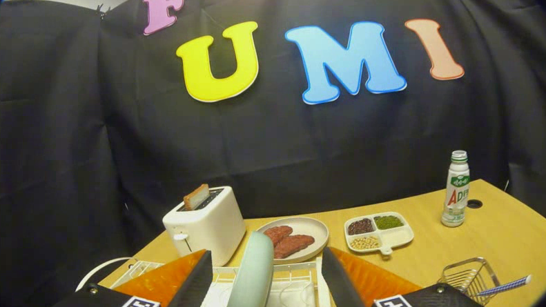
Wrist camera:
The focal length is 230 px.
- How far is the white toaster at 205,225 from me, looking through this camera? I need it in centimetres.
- 42.3 cm
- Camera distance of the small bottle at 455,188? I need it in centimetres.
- 37.5 cm
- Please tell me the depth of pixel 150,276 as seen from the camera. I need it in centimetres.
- 9.3 cm
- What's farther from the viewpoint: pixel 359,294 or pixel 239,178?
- Pixel 239,178
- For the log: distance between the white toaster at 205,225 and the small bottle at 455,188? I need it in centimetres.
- 55.3 cm
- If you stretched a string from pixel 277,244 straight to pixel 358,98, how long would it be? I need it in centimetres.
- 53.2 cm
